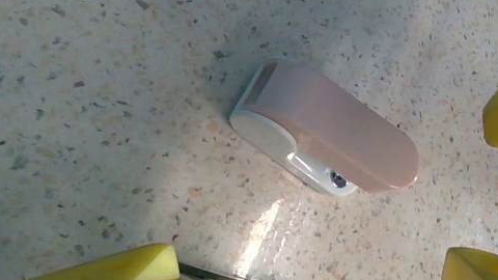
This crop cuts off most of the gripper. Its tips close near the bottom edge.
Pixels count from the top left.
Alignment to the cream-and-taupe stapler at (294, 114), two components please: lateral and vertical. In centimeters, please. Format: JSON Use signs: + is left and down.
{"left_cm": 0.5, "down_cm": -1.4}
What forward advance puts the fingertips level with the cream-and-taupe stapler at (294, 114)? In centimeters, please. Format: JSON
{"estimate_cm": 5.1}
